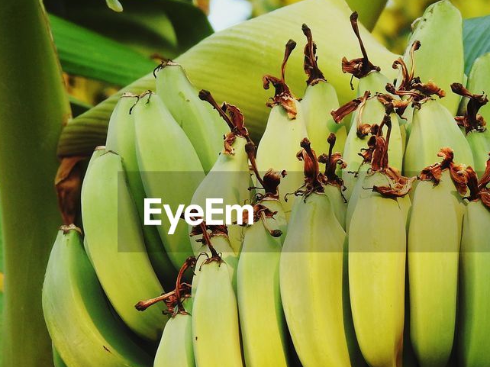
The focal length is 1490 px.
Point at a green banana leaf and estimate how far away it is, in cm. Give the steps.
Location: (249, 63)
Edge pixels: (62, 133), (364, 30)
Size in pixels = √((364 - 62)² + (133 - 30)²) = 319 px
True size ≈ 20.4 cm
Distance from the camera = focal length × true size / size in pixels = 1490 × 20.4 / 319 = 95.3 cm
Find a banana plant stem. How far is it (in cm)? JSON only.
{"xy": [19, 128], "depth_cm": 95.7}
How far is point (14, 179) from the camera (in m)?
0.96
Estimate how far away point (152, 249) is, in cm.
89.2
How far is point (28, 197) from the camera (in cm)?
96.6
